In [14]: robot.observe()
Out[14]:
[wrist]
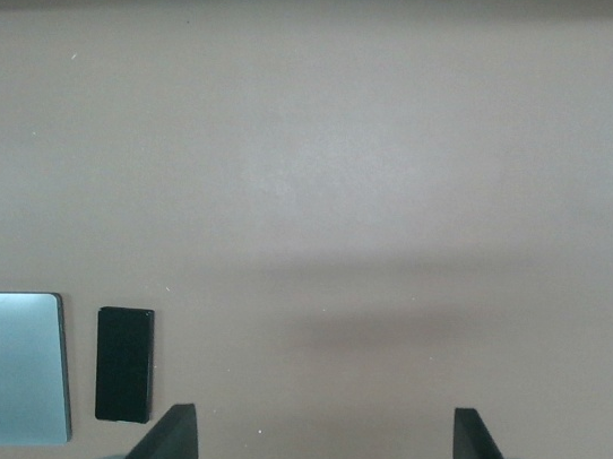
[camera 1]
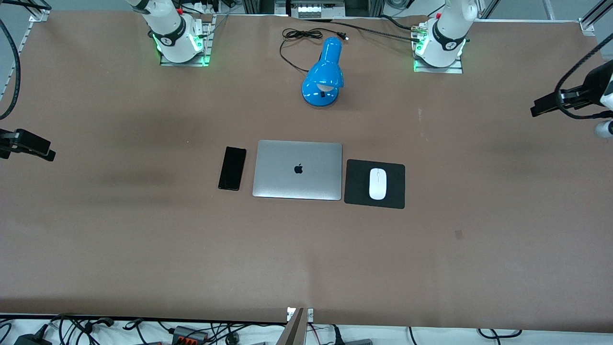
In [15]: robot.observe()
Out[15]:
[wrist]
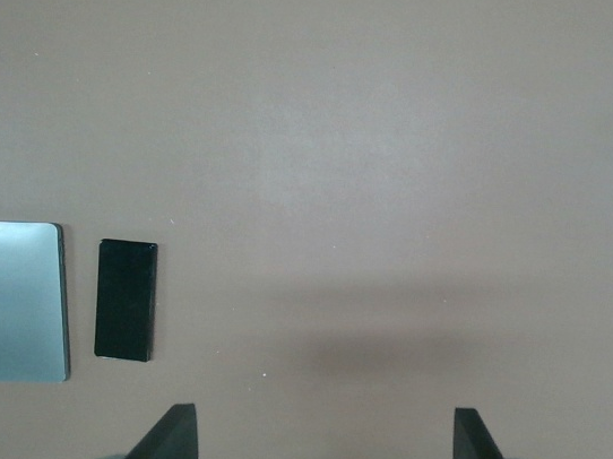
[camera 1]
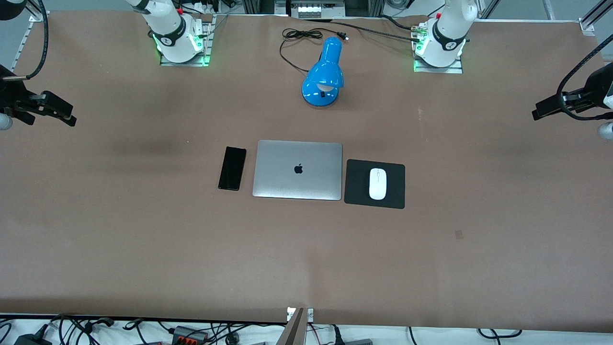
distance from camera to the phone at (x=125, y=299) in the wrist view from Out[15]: 56cm.
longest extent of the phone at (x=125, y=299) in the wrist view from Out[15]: 16cm.
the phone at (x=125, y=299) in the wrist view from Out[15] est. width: 7cm.
